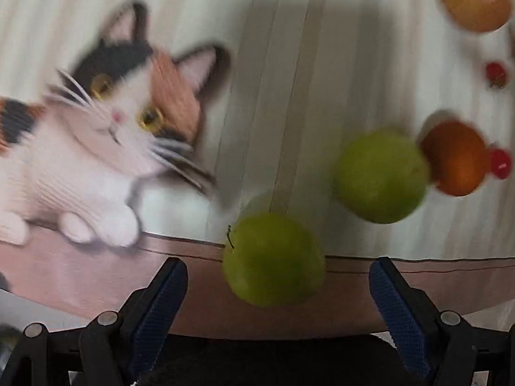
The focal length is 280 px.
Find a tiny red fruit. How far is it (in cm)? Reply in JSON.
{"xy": [499, 156], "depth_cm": 19.3}
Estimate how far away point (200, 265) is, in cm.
17.0
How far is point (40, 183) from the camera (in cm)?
13.8
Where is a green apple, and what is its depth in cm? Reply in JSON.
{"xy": [273, 260], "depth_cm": 13.5}
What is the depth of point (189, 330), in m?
0.18
